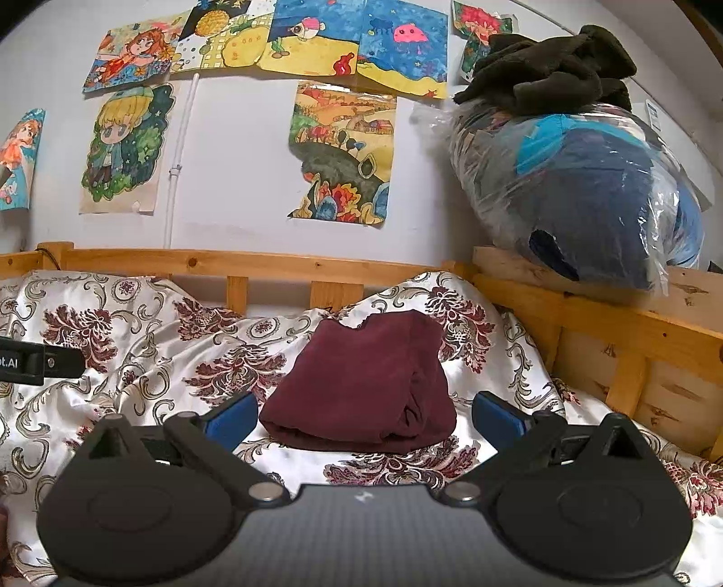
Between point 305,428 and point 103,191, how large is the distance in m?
0.82

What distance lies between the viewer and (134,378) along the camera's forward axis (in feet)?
1.37

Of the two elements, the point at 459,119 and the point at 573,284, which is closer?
the point at 573,284

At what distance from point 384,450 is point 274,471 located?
0.417 feet

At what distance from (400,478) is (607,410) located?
0.992 feet

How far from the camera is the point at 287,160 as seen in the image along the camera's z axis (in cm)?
74.7

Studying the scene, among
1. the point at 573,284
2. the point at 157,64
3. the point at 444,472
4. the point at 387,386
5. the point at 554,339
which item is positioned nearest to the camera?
the point at 444,472

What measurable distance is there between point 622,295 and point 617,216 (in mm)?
125

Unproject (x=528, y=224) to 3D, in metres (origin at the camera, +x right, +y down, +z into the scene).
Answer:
(0.264, -0.143, 0.485)

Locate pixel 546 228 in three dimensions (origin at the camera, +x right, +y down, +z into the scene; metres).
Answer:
(0.268, -0.125, 0.435)

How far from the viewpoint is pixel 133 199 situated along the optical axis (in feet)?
2.21

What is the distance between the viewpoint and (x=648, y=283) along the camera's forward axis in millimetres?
280

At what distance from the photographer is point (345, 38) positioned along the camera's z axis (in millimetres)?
687

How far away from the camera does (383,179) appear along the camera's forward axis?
0.80 metres

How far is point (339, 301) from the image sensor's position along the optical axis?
30.15 inches

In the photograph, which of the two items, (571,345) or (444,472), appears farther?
(571,345)

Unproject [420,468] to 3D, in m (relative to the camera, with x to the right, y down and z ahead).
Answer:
(0.062, 0.171, 0.340)

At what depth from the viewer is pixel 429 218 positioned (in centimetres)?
84.6

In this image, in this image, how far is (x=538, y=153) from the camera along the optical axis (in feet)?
1.51

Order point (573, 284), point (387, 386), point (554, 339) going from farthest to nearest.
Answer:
point (554, 339), point (573, 284), point (387, 386)

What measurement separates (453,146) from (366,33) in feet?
1.44

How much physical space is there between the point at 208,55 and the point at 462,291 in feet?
2.87

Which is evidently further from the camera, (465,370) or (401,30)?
(401,30)
